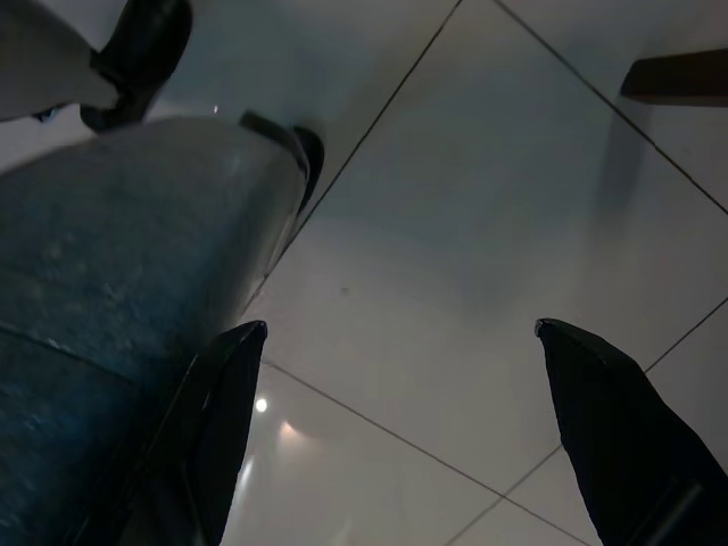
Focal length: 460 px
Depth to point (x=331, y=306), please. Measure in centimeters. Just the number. 67.5
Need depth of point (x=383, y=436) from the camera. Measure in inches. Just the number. 30.1
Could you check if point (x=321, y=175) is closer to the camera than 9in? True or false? False.
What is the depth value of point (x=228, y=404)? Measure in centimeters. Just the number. 8.3
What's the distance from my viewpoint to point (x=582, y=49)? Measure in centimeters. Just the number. 55.5
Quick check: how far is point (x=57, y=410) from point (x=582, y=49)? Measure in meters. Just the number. 0.645
